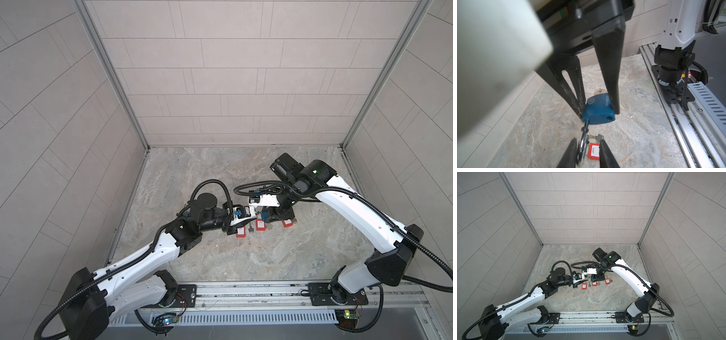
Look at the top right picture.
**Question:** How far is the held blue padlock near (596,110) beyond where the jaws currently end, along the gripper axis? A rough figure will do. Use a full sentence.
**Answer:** Projected onto the approach axis, the distance from the fingertips to the held blue padlock near (596,110) comes to 1 in.

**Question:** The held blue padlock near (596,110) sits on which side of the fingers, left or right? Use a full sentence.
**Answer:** To line up with the held blue padlock near (596,110), the gripper must shift right.

